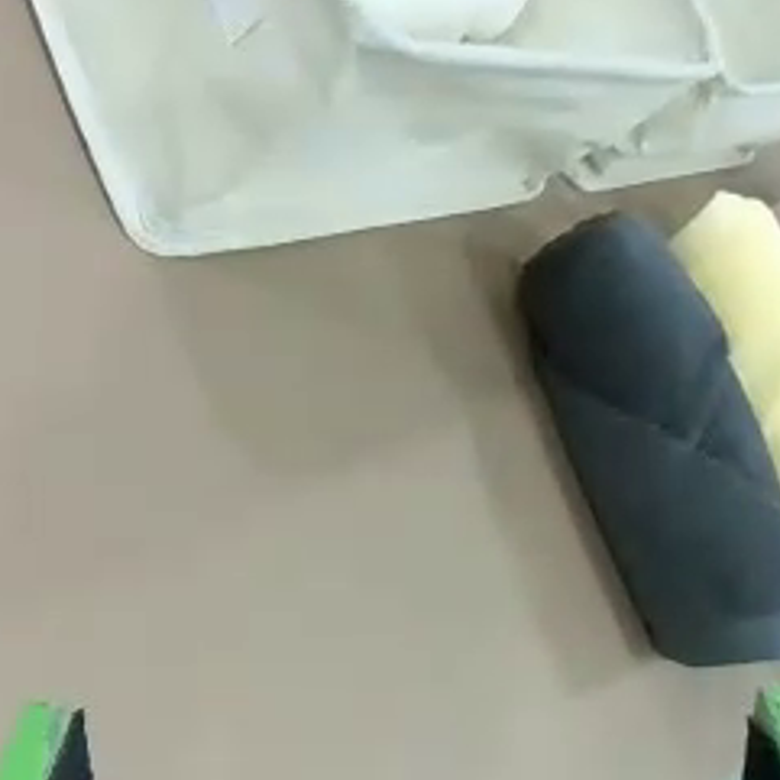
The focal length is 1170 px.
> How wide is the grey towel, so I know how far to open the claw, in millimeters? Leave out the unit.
90
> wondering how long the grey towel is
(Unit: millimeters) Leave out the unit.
214
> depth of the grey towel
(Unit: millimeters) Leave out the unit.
518
